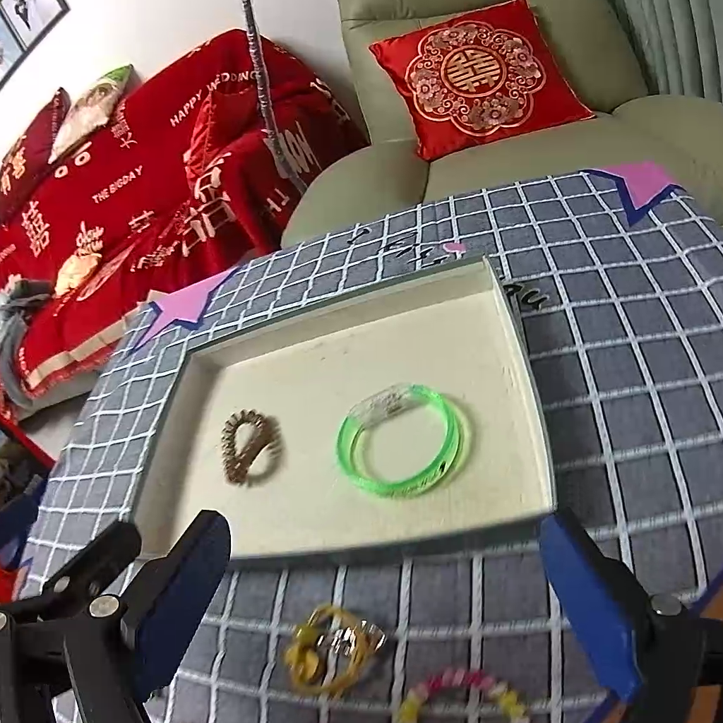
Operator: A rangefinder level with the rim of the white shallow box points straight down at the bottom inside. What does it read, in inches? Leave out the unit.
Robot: 1.1
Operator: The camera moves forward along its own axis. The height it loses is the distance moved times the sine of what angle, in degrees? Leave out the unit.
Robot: 41
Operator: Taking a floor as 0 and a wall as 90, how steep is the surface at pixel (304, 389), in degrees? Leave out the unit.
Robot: 1
